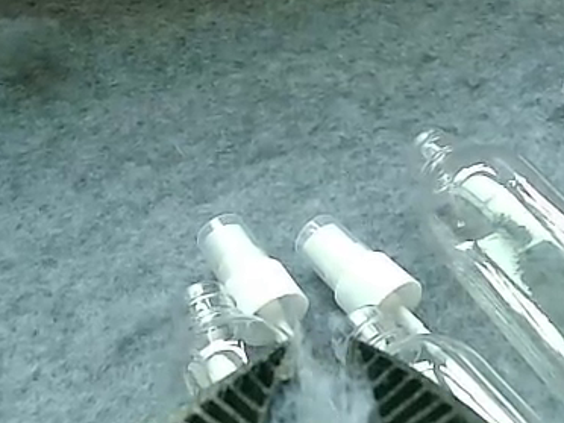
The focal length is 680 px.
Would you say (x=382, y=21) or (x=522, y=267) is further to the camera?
(x=382, y=21)

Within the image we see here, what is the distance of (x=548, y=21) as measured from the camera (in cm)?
31.1

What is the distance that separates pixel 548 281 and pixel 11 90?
250mm

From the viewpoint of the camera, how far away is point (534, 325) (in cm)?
21.1

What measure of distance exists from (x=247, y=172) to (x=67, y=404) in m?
0.108

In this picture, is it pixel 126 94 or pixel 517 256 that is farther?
pixel 126 94

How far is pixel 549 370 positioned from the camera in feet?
0.656

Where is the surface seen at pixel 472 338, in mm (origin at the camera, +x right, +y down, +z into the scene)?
(60, 40, 211)

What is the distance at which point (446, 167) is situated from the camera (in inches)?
10.12

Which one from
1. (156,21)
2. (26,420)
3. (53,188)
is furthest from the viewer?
(156,21)

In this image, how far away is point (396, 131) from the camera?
0.277m

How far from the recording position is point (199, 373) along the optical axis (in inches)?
7.12

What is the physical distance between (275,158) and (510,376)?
12.6cm

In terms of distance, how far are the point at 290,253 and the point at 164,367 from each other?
5.8 centimetres

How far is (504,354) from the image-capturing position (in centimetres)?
20.6

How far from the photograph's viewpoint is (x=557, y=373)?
0.199 meters

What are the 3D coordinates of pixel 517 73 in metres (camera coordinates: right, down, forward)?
(0.101, -0.059, 0.290)

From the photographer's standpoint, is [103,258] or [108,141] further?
[108,141]

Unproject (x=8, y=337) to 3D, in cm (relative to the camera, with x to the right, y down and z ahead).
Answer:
(-9.2, 4.3, 23.7)

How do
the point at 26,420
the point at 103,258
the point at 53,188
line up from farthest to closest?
1. the point at 53,188
2. the point at 103,258
3. the point at 26,420

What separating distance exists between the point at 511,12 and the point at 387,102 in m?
0.084

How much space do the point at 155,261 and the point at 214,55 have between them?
120 mm

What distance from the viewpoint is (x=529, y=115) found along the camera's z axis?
0.894 ft
